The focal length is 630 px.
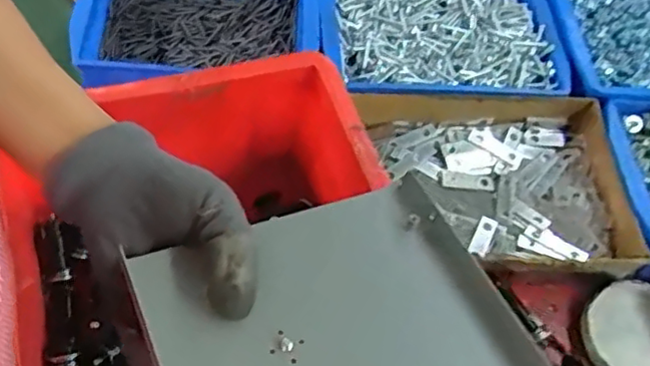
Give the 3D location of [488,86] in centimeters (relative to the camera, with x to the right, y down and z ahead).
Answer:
(16.3, -10.1, 68.6)

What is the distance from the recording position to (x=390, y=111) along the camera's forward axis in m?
0.675

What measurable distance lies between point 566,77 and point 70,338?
560mm

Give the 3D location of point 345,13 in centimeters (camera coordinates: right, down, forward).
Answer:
(1.9, -19.3, 72.0)

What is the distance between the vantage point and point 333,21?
71.2 centimetres

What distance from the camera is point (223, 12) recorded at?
0.729 metres

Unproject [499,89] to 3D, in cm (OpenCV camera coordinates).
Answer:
(17.4, -9.8, 68.6)

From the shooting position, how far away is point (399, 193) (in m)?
0.368

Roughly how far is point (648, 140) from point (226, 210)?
53.6 cm

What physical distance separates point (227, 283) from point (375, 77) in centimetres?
42.7

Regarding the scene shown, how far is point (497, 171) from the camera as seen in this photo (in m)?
0.691

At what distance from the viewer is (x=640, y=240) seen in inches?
23.89

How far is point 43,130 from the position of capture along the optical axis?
1.048ft

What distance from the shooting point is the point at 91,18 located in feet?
2.196

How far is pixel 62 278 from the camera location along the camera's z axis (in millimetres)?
533

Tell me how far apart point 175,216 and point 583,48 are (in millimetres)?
580

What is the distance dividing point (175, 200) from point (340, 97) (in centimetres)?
25.1

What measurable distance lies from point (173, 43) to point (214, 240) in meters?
0.469
